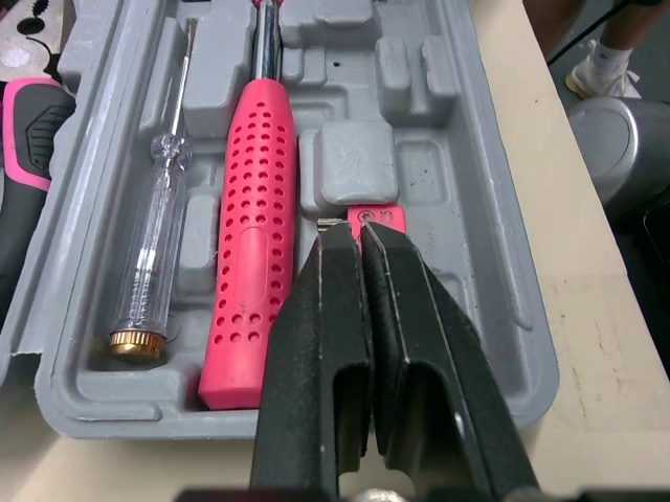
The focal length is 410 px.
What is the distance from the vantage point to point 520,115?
144 mm

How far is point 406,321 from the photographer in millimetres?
62

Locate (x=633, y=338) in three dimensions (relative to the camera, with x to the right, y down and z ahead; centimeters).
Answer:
(8.1, 2.4, 10.9)

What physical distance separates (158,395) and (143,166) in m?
0.07

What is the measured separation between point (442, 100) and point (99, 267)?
115 millimetres

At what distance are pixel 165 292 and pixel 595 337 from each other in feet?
0.39

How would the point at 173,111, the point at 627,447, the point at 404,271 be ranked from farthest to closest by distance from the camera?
the point at 173,111 → the point at 627,447 → the point at 404,271

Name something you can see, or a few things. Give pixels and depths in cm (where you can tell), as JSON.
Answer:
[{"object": "hammer", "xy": [246, 263], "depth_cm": 10.5}, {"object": "clear screwdriver", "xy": [153, 263]}]

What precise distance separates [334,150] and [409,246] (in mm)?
49

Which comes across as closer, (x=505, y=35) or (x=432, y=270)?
(x=432, y=270)

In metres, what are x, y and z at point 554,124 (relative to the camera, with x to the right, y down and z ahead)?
(0.076, -0.043, 0.141)

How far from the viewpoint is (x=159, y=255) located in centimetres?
11.6

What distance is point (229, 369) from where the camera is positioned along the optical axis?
0.09 meters

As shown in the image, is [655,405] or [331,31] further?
[331,31]

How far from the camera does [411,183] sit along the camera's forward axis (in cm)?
12.9

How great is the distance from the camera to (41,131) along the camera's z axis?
0.13 meters

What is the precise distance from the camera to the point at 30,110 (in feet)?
0.42

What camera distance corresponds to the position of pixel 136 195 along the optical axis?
0.12 meters
